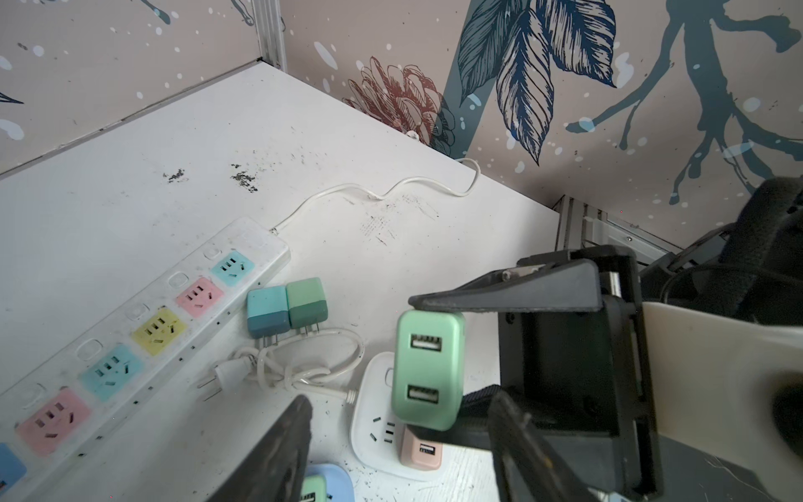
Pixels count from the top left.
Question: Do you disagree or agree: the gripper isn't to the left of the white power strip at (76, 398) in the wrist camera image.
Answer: agree

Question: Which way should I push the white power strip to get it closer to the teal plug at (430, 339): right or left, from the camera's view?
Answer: right

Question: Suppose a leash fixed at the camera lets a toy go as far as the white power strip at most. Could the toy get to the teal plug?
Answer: yes

